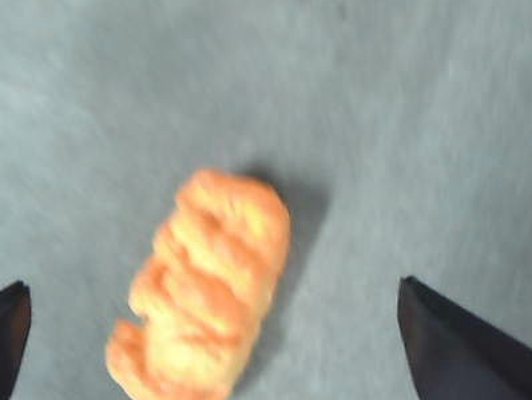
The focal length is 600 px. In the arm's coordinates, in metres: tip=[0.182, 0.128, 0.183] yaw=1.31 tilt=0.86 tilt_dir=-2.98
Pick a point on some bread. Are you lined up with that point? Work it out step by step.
Bread: at (201, 296)
Going straight down, the gripper lands at: (376, 357)
Error right in the picture ≈ -0.062 m
Error up in the picture ≈ 0.023 m
Picture right, in the arm's axes = (cos(yaw), sin(yaw)) = (cos(1.31), sin(1.31)) = (0.258, 0.966)
Picture up, in the arm's axes = (-sin(yaw), cos(yaw)) = (-0.966, 0.258)
Move = error right × picture right + error up × picture up = -0.062 × (0.258, 0.966) + 0.023 × (-0.966, 0.258) = (-0.038, -0.054) m
Target = tip + move = (0.182, 0.128) + (-0.038, -0.054) = (0.144, 0.074) m
Length of the move = √((-0.038)² + (-0.054)²) = 0.066 m
Lined up (within 0.02 m)? 0.066 ≥ 0.02, so no
